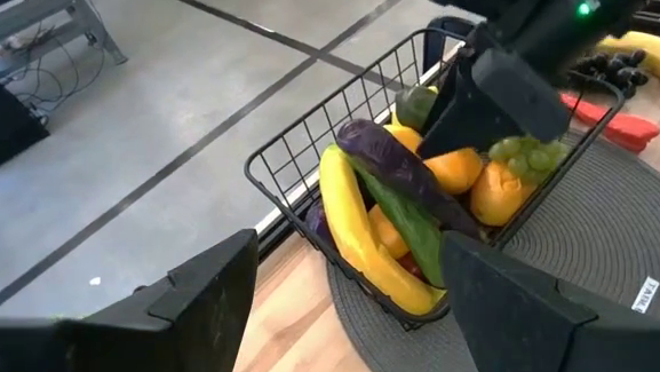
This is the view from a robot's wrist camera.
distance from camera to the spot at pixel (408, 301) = 32 cm
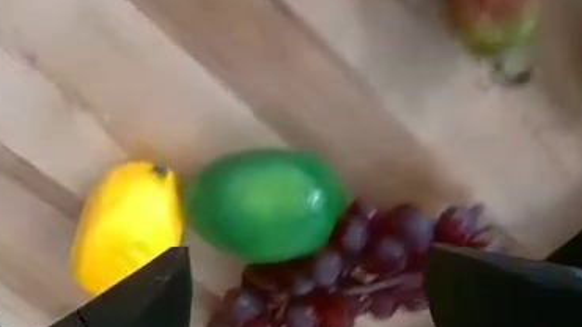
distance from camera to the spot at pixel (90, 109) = 22 cm
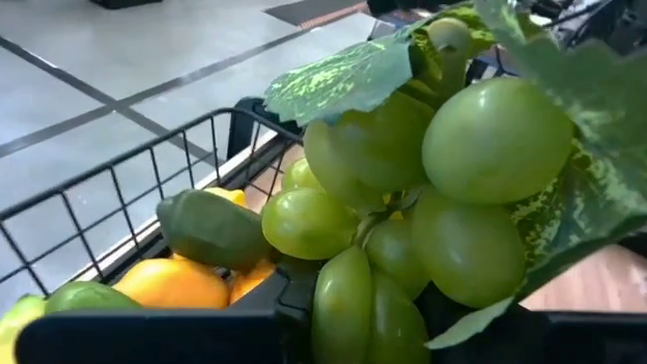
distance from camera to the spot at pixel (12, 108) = 158 cm
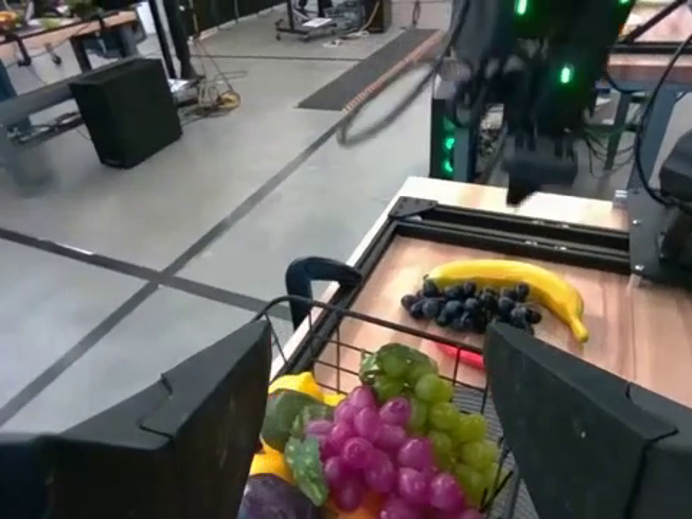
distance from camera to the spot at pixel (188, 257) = 219 cm
